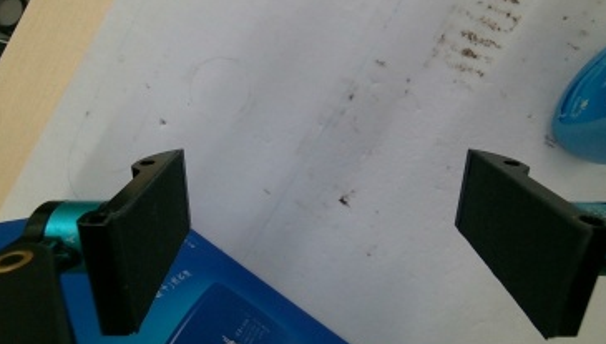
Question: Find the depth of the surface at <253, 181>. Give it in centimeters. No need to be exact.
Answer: It's 28 centimeters away.

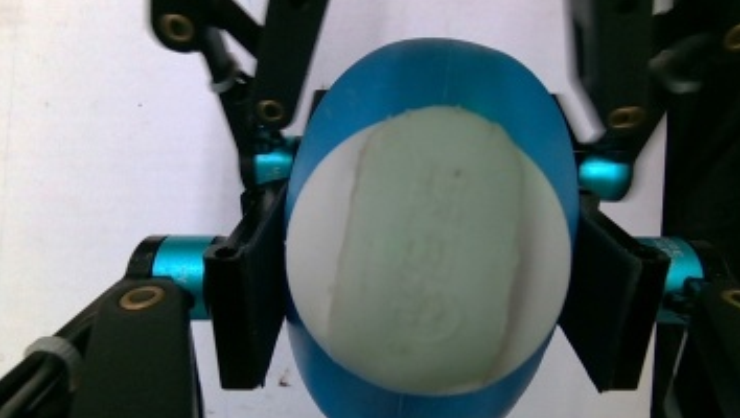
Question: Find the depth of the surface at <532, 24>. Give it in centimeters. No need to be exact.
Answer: It's 32 centimeters away.

